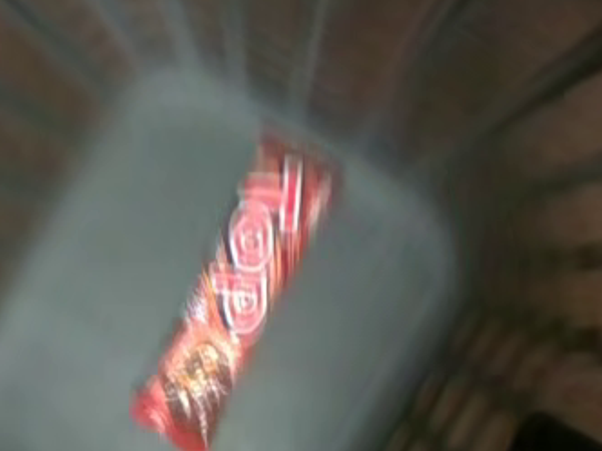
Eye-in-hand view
What is the distance between the camera and the surface at column 305, row 176?
(A) 34.2 cm
(B) 17.4 cm
(C) 67.3 cm
(D) 132.2 cm
A
Please report the distance between the lens and the surface at column 225, row 200.
(A) 347.6 cm
(B) 34.6 cm
(C) 74.6 cm
(D) 161.1 cm
B
Depth reading at the surface at column 285, row 259?
(A) 33.8 cm
(B) 22.1 cm
(C) 79.5 cm
(D) 51.9 cm
A
Depth of the surface at column 160, row 218 from the viewer?
(A) 34.6 cm
(B) 75.0 cm
A
Compute the norm of the vector from the surface at column 160, row 218 to the surface at column 285, row 259.
(A) 15.1 cm
(B) 7.9 cm
B
Determine whether the surface at column 285, row 120 is located at a distance greater than 20 cm from the camera.
(A) No
(B) Yes
B
